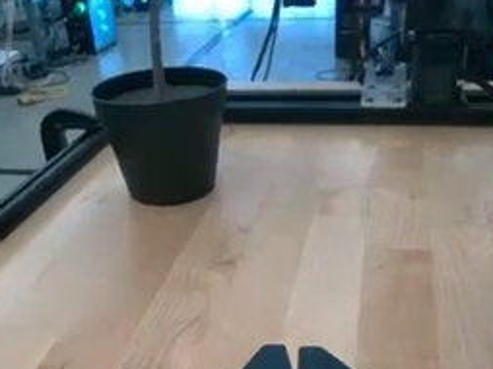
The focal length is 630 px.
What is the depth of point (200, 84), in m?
0.592
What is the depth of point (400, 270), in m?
0.449
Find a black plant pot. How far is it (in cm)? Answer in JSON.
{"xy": [164, 134], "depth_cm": 51.8}
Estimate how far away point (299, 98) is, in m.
0.777
